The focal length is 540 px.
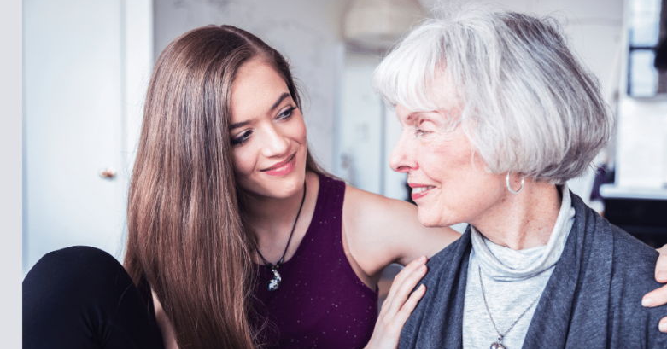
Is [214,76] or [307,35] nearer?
[214,76]

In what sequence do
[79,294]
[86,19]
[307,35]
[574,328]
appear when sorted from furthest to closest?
[307,35] → [86,19] → [79,294] → [574,328]

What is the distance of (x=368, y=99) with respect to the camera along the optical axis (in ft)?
16.6

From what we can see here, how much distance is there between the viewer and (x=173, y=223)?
1.23m

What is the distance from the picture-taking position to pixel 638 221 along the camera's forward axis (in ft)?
10.6

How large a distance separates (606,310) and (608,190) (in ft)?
8.87

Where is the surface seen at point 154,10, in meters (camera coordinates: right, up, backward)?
(-0.93, 0.86, -2.91)

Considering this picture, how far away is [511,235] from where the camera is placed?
0.99 metres

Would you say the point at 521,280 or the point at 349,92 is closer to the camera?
the point at 521,280

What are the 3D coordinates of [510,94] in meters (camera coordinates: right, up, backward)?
(0.29, 0.13, -0.88)

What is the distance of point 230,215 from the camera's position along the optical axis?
1.23 m

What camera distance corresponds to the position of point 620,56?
4.00 m

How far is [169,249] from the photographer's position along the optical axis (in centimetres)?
125

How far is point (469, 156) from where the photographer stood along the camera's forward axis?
3.06ft

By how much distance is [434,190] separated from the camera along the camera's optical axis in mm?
991

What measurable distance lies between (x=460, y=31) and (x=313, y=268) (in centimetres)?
71

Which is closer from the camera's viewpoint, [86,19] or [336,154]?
[86,19]

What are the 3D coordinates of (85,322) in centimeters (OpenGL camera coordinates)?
(-49, -30, -110)

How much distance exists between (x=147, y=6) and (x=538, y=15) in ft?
7.58

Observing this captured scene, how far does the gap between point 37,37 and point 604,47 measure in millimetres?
3946

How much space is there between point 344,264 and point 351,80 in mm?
3625

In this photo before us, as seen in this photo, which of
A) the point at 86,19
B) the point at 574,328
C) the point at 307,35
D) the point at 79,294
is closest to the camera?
the point at 574,328

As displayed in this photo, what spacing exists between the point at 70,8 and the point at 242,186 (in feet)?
7.91
